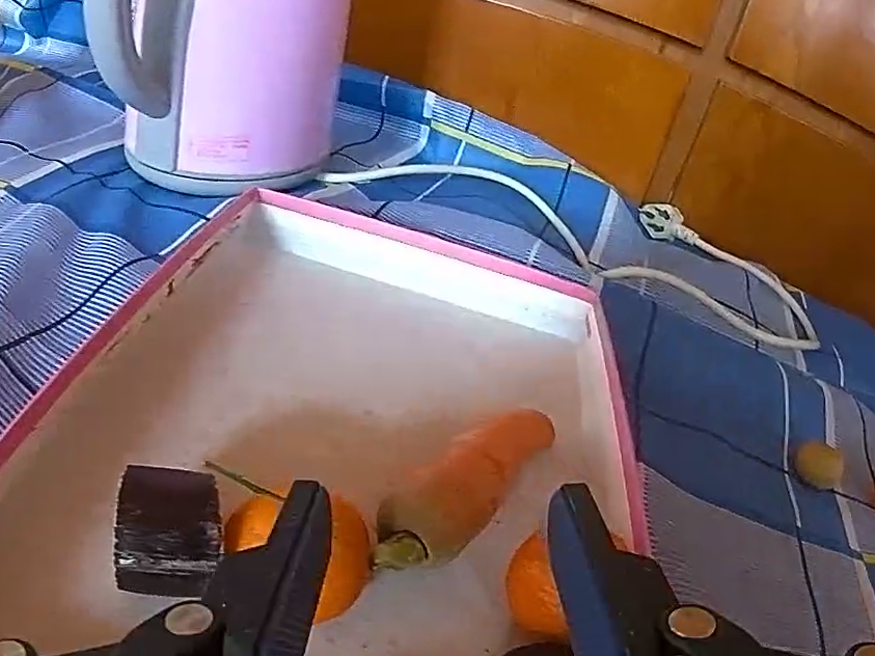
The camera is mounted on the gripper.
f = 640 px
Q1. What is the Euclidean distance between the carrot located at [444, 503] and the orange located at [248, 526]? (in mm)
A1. 57 millimetres

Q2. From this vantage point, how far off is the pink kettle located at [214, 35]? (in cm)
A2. 31.0 centimetres

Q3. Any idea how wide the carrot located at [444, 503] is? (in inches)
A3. 0.9 inches

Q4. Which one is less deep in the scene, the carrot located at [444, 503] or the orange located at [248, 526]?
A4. the orange

